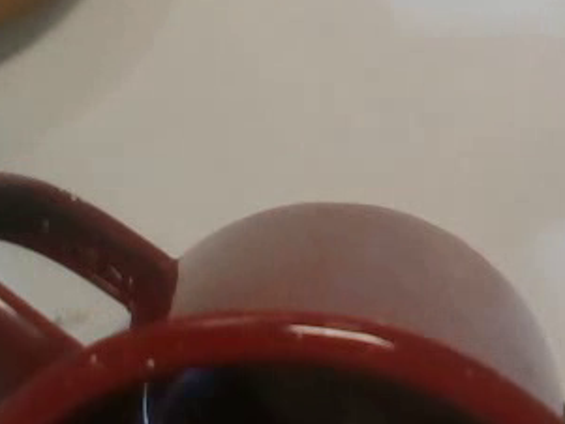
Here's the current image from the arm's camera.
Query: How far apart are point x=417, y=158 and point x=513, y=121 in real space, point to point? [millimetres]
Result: 25 mm
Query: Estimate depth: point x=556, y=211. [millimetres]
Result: 278 mm
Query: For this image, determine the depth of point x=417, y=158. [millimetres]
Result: 285 mm
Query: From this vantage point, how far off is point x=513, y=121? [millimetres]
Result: 279 mm
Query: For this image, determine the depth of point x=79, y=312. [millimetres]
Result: 310 mm
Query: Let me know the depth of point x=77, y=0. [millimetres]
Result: 304 mm
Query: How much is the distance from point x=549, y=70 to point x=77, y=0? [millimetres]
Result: 122 mm
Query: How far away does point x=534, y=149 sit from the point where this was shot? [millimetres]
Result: 278 mm
